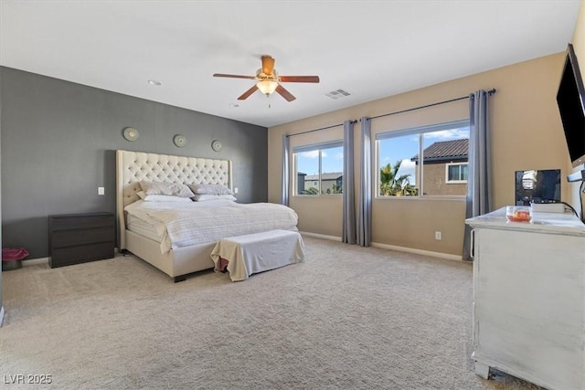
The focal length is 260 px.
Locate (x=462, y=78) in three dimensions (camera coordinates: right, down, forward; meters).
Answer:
(2.44, -1.67, 3.70)

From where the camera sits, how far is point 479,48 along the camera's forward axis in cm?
294

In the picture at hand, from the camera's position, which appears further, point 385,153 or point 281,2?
point 385,153

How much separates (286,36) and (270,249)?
2.44 m

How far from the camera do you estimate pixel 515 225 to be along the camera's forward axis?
1322 millimetres

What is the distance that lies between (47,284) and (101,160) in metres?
2.07

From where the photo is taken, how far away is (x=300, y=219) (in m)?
6.05

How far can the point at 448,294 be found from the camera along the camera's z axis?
8.30 ft

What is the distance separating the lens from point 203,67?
3398 millimetres

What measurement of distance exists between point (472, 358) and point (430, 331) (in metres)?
0.38

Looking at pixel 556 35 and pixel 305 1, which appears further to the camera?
pixel 556 35

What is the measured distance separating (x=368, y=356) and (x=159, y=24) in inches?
131

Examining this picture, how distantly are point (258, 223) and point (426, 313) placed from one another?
231 cm

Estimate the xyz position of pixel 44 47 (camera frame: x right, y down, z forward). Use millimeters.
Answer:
(-2798, -1659, 2914)

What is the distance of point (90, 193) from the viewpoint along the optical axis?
4.03m

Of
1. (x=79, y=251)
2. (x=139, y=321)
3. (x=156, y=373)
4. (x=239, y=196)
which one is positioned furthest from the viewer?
(x=239, y=196)

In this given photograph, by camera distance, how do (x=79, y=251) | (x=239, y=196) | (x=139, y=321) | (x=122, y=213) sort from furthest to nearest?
1. (x=239, y=196)
2. (x=122, y=213)
3. (x=79, y=251)
4. (x=139, y=321)

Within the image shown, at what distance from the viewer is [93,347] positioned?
1.67 m

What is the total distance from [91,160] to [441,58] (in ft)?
17.0

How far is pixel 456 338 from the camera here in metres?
1.78

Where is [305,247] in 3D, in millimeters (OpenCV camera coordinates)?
(237, 931, 4617)

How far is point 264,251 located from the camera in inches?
127

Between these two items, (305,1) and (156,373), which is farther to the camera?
(305,1)
